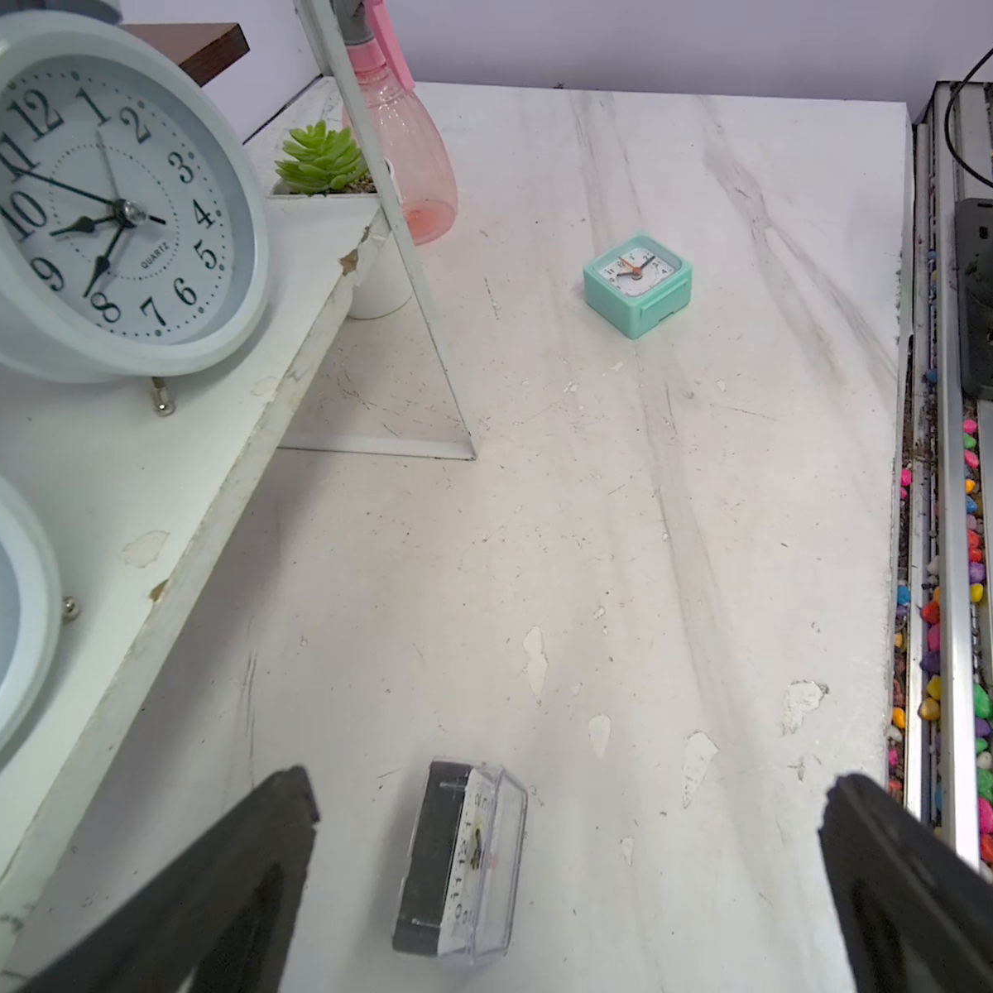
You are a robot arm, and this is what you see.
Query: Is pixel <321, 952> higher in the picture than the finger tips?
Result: no
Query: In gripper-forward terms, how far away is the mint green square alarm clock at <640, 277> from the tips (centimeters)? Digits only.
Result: 37.2
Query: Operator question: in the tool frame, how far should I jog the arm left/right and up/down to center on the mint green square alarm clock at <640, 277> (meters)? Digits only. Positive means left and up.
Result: -0.048, 0.033
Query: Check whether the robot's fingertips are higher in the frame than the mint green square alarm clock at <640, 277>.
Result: no
